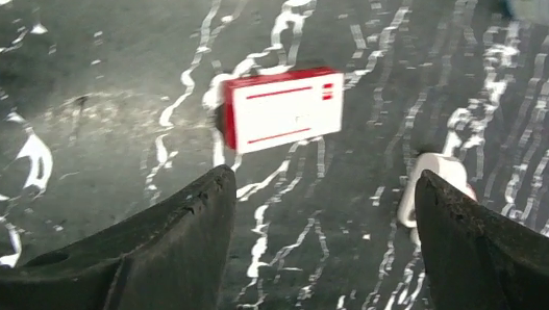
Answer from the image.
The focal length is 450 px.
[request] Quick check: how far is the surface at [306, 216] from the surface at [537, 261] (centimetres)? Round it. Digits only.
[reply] 24
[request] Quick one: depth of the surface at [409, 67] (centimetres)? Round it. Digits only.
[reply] 31
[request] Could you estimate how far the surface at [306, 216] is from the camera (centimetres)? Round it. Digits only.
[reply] 31
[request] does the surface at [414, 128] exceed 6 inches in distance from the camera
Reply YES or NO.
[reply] YES
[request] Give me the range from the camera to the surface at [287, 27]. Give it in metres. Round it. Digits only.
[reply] 0.25
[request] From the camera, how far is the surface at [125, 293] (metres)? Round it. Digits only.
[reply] 0.07
